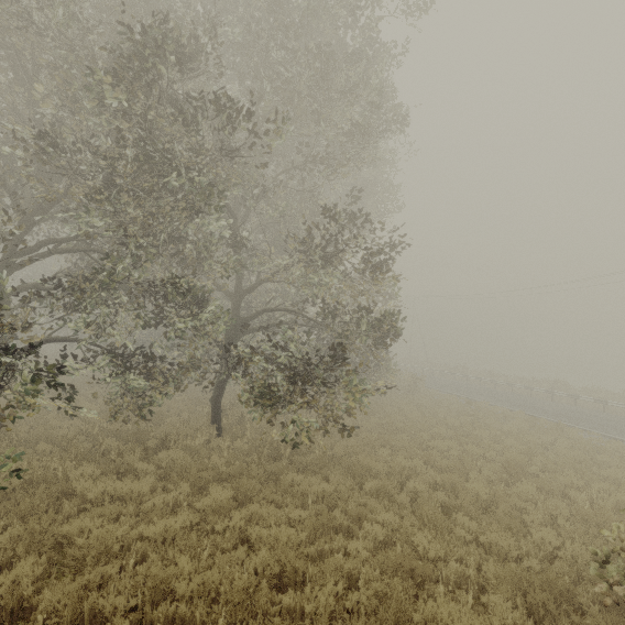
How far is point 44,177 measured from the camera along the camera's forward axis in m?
9.98

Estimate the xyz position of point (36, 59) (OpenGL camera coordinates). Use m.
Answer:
(-6.51, 5.99, -8.34)

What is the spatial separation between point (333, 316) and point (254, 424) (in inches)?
219

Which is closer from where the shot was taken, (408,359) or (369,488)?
(369,488)

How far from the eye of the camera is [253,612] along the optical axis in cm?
507

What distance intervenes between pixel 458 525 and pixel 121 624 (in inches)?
247

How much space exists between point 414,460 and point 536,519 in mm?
3374

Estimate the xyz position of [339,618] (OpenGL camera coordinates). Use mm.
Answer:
(399, -4414, -5199)

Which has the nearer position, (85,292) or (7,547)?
(7,547)

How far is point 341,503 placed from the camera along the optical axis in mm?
8208

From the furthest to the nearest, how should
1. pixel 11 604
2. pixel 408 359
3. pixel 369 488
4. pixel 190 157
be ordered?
pixel 408 359, pixel 369 488, pixel 190 157, pixel 11 604

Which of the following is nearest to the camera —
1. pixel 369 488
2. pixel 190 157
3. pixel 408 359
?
pixel 190 157

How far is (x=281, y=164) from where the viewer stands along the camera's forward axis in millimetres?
14469

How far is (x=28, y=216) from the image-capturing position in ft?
32.4

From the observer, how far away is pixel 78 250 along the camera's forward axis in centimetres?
963

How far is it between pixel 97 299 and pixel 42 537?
5291 millimetres

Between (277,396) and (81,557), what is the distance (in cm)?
468

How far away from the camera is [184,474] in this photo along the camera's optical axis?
8.67 metres

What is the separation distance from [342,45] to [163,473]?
14.4 meters

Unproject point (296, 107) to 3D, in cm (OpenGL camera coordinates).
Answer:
(-49, 651, -1100)

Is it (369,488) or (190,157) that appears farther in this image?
(369,488)

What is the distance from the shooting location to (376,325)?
11472 mm
